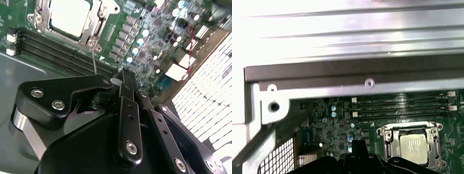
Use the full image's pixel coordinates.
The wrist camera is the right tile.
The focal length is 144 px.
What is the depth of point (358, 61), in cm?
7.2
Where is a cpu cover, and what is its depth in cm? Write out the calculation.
Location: (436, 145)
Opposite edges: (384, 149), (439, 145)
Size in pixels = √((439 - 384)² + (149 - 145)²) = 55 px
Real size ≈ 8.2 cm
Distance = focal length × real size / size in pixels = 144 × 8.2 / 55 = 21.5 cm
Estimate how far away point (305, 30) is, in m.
0.255
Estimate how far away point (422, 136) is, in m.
0.210
